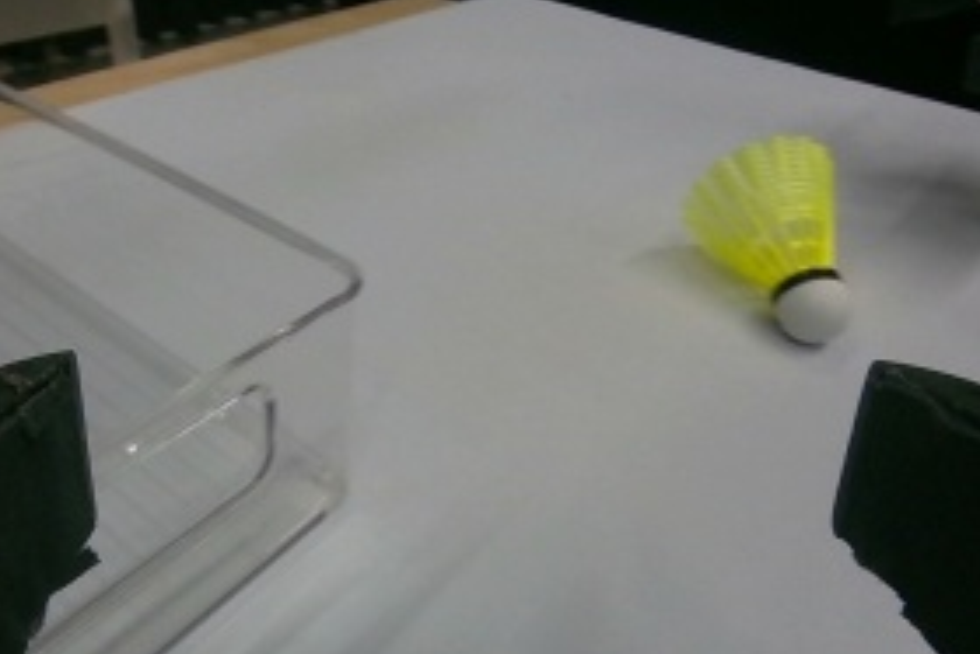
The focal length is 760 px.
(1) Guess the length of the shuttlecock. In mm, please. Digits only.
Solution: 77
